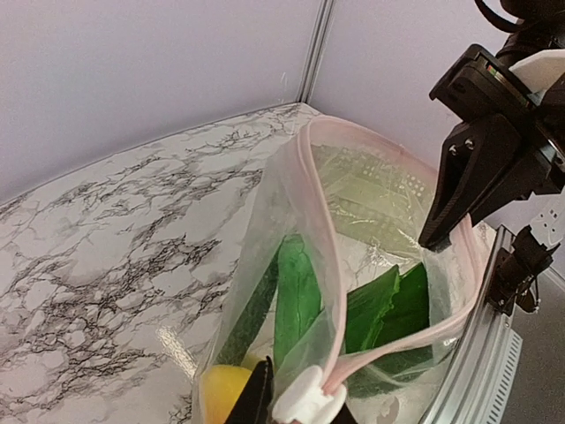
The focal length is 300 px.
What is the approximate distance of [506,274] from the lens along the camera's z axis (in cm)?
48.5

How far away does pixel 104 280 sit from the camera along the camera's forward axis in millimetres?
356

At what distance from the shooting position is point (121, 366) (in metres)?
0.284

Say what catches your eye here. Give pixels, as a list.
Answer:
- long green leafy vegetable [296,291]

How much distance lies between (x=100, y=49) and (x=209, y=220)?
38.6cm

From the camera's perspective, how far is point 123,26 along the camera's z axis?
41.8cm

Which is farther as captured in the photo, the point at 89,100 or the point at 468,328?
the point at 89,100

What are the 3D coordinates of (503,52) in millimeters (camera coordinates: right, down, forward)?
(139, -107, 137)

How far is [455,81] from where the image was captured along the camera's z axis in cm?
12.9

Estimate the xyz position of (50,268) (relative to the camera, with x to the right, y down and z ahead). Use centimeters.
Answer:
(-35.1, 7.5, 34.0)

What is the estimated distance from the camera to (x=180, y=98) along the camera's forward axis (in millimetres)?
620

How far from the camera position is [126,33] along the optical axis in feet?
1.414

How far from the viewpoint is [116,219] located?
0.434 m

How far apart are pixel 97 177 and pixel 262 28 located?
52.8 centimetres

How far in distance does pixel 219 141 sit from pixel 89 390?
1.809 ft

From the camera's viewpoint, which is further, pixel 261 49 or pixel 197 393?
pixel 261 49

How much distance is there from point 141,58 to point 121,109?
0.112m

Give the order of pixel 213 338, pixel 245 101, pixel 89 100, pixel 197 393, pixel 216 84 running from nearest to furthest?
pixel 197 393 → pixel 213 338 → pixel 89 100 → pixel 216 84 → pixel 245 101
